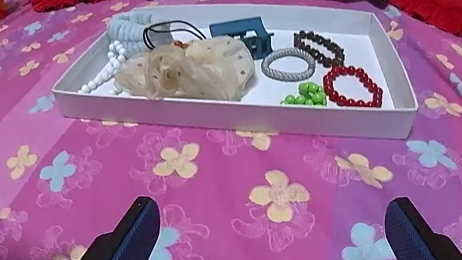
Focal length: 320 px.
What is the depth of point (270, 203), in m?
0.215
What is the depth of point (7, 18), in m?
0.523
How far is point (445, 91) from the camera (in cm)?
31.9
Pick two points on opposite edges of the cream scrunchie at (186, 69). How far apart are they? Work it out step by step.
True size ≈ 13.3 cm
Endpoints: (118, 69), (254, 69)
Apparent size = 254 - 118 = 136 px
